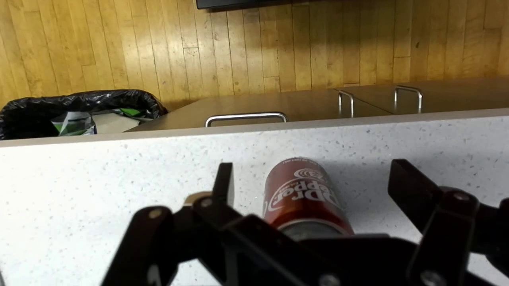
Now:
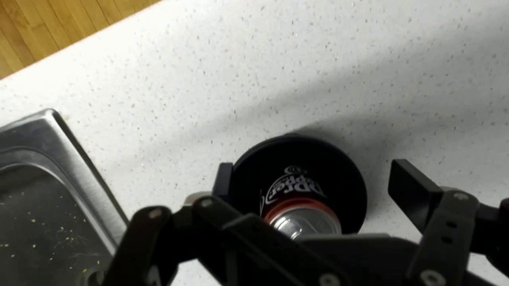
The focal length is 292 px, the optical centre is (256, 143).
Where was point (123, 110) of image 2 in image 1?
[25, 216]
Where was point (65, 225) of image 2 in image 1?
out of view
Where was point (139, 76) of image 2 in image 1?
[50, 192]
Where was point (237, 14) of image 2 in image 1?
[160, 171]
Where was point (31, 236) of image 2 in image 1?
out of view
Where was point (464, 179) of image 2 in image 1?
out of view
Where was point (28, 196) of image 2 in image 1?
out of view
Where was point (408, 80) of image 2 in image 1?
hidden
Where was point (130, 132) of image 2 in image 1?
[26, 236]
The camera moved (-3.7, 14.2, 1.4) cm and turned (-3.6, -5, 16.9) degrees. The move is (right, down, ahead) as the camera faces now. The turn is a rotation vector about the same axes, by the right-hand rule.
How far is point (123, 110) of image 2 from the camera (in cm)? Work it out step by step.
Match in image 1: (25, 216)
Lens distortion: small
Without the rotation = (25, 216) rotated by (3.6, 5, -16.9) degrees = (93, 249)
Disparity in y = 249 - 110 = 139 px
Pixels from centre = 249 - 143 = 106 px
Depth = (focal length · move down - pixels from centre · move ahead) / disparity = (292 · 14.2 - 106 · 1.4) / 139 = (4146.4 - 148.4) / 139 = 3998 / 139 = 28.8 cm
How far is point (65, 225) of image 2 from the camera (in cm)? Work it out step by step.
Match in image 1: out of view, so can't triangulate
Estimated depth ≈ 33.9 cm
